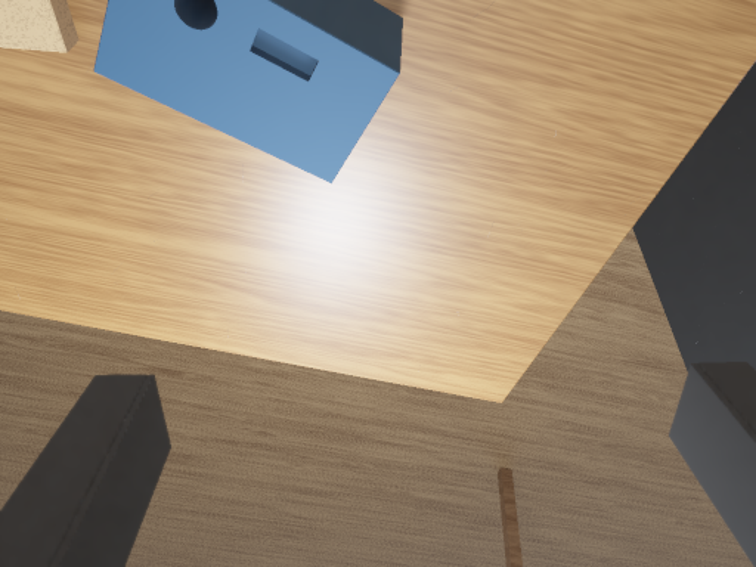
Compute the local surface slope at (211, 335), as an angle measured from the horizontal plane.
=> About 0°
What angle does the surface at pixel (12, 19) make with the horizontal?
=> About 0°
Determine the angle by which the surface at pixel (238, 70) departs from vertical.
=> About 90°
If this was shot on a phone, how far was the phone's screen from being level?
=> About 46°
